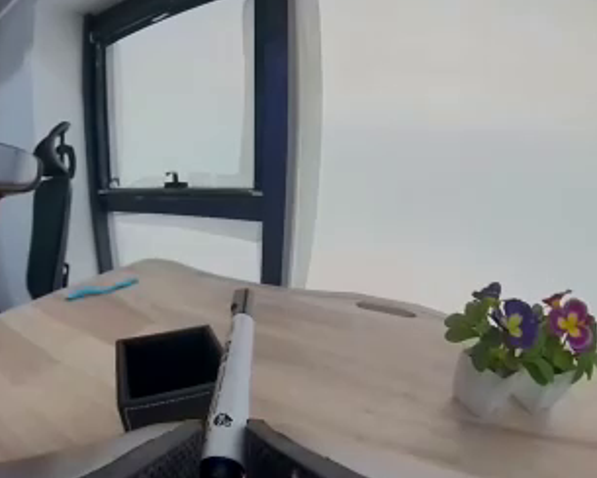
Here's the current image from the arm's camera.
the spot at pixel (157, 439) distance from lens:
7cm
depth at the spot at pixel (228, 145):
103cm
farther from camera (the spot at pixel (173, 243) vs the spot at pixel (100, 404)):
the spot at pixel (173, 243)
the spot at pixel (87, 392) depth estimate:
27cm
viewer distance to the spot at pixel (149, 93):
107cm
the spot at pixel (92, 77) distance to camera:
106cm
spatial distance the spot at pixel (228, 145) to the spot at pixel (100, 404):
94cm
